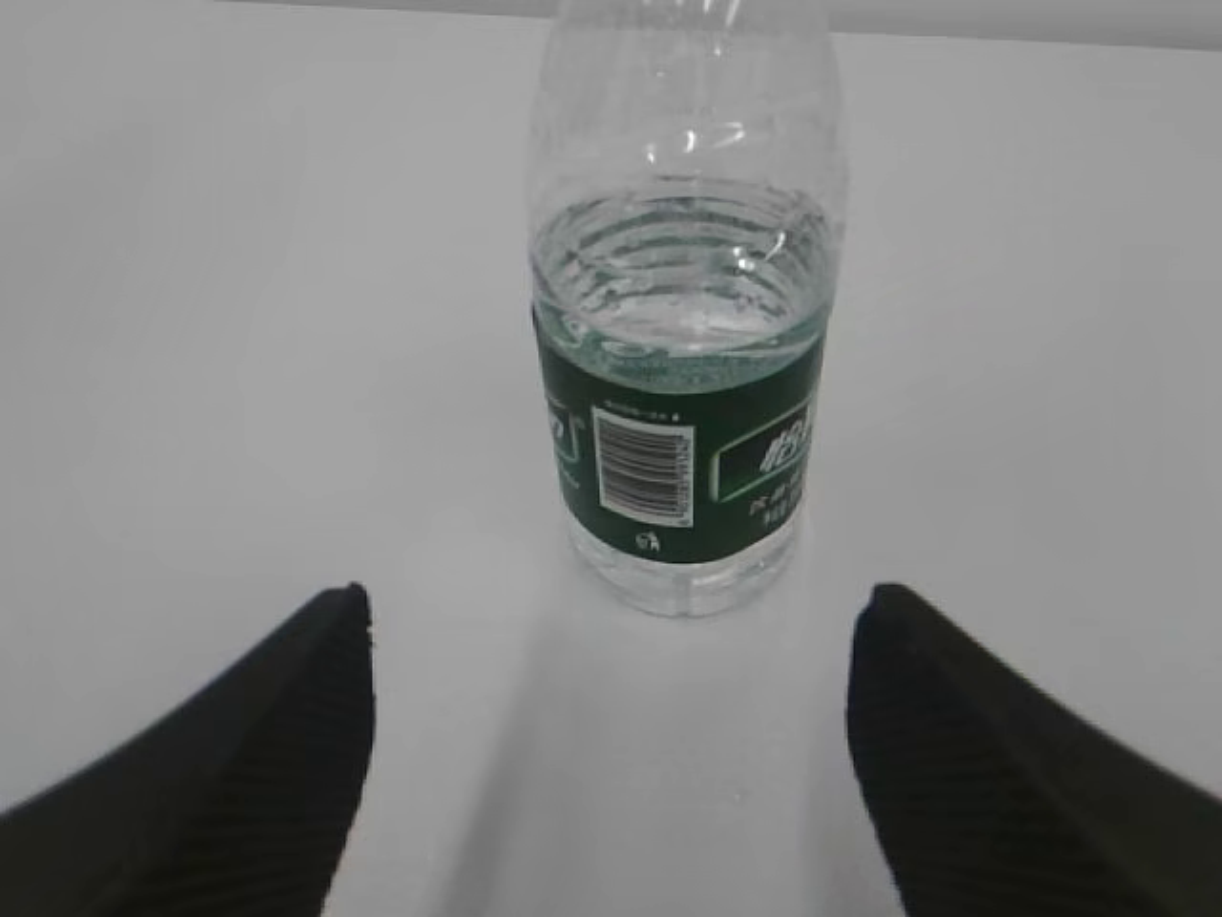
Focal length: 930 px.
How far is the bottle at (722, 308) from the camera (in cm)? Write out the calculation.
Real span ≈ 5.7 cm
Endpoints: (533, 308), (831, 308)
Span in pixels = 831 - 533 = 298 px
Depth = focal length * real span / span in pixels = 930 * 5.7 / 298 = 17.8 cm
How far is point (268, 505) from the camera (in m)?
0.261
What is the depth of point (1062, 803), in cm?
7.3
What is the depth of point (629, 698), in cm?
21.4
